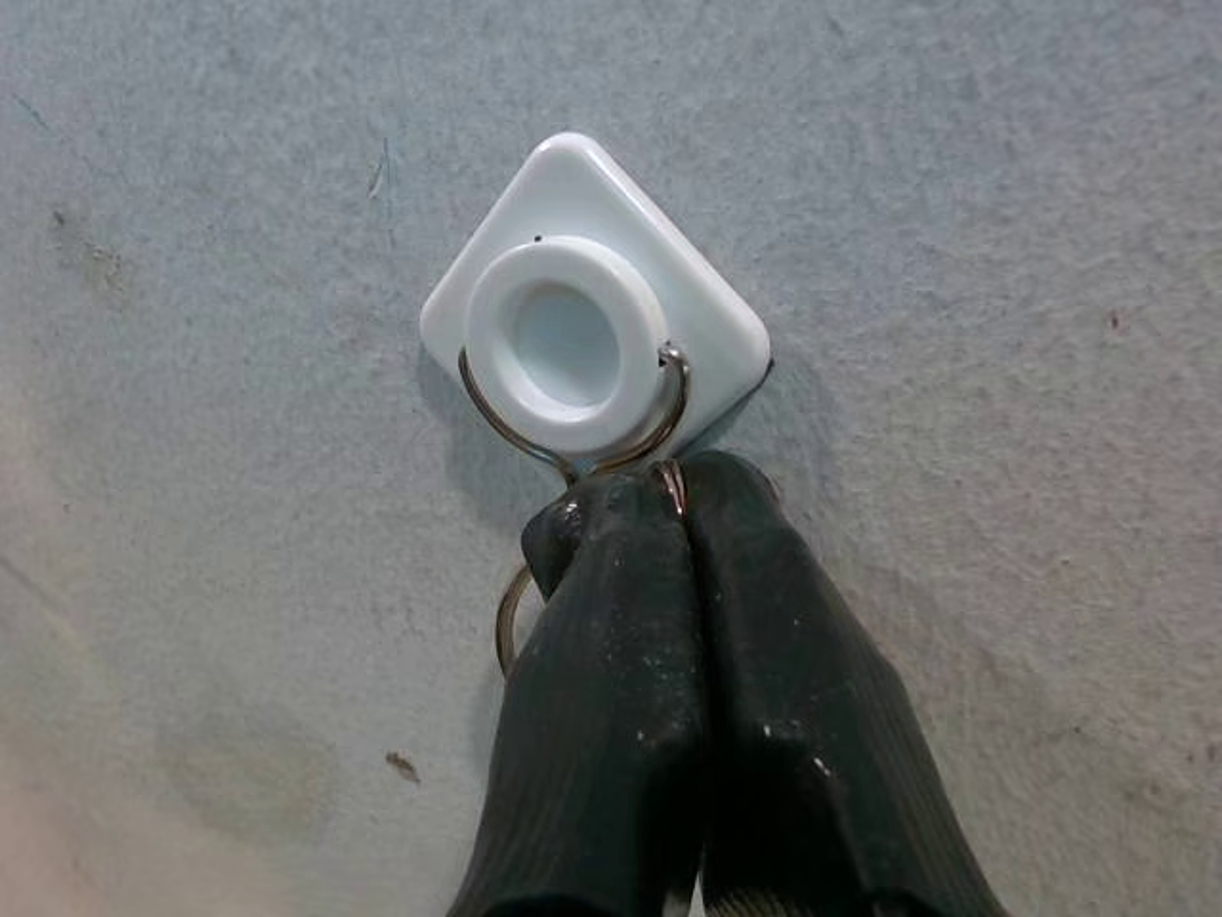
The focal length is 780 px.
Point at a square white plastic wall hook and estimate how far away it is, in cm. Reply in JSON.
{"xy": [575, 277], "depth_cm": 9.7}
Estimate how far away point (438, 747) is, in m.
0.163
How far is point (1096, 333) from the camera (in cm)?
8.2
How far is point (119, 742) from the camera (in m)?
0.232
